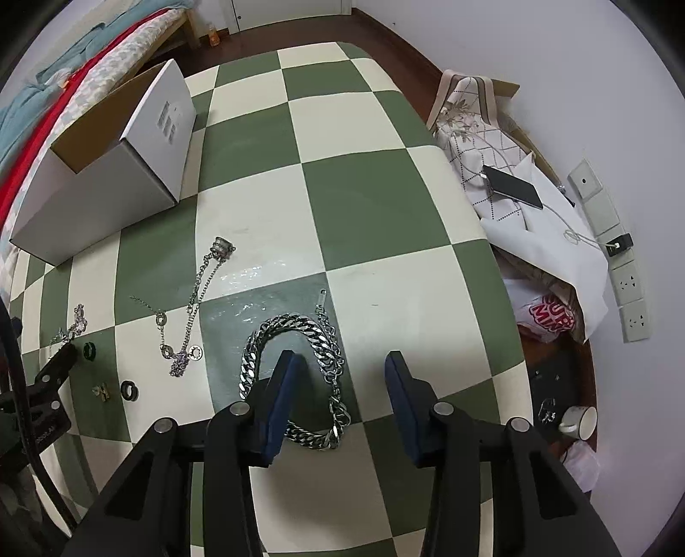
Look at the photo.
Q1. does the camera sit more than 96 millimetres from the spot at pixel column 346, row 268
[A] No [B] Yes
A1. B

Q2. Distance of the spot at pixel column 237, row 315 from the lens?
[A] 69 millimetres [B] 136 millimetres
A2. B

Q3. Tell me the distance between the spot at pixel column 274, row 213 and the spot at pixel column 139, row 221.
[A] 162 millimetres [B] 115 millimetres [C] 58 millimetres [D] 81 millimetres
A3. B

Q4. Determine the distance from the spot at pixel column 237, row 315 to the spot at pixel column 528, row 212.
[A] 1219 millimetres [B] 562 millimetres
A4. B

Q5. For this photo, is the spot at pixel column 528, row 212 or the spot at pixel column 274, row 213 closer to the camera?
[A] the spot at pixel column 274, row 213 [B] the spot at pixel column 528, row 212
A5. A

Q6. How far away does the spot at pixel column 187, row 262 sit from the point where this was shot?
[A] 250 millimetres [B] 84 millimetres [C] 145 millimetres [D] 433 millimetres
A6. C

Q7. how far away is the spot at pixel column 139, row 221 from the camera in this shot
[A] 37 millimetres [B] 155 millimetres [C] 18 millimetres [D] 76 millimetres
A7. B

